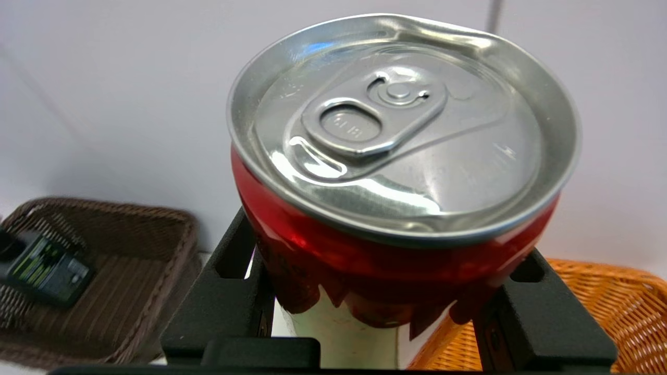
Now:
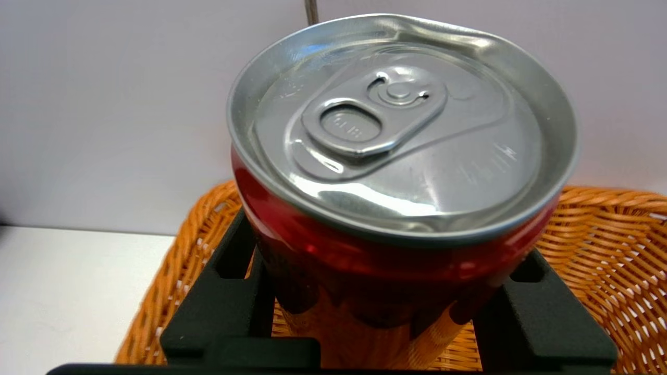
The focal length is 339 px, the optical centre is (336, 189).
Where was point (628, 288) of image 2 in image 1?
[631, 327]
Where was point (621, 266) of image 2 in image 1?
[626, 313]
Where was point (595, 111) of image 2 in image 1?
[607, 228]
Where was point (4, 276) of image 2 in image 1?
hidden
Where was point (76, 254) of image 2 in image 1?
hidden
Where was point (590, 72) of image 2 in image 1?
[602, 212]
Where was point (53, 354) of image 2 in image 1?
hidden
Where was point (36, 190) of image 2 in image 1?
hidden
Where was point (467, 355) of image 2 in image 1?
hidden
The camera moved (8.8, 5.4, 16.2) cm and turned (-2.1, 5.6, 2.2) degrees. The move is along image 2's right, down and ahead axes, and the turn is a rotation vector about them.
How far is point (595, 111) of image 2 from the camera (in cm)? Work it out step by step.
Match in image 1: (607, 228)
Lens distortion: small
With the camera's turn undone = (607, 228) rotated by (2.1, -5.6, -2.2) degrees = (557, 204)
Parallax in y = 204 - 111 = 93 px
Pixels from centre = 204 - 189 = 15 px
Depth = (focal length * move down - pixels from centre * move ahead) / parallax = (339 * 5.4 - 15 * 16.2) / 93 = (1830.6 - 243) / 93 = 1587.6 / 93 = 17.1 cm
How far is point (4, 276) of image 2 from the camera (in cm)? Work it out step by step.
Match in image 1: hidden, so can't triangulate
Depth by eye: about 30.1 cm
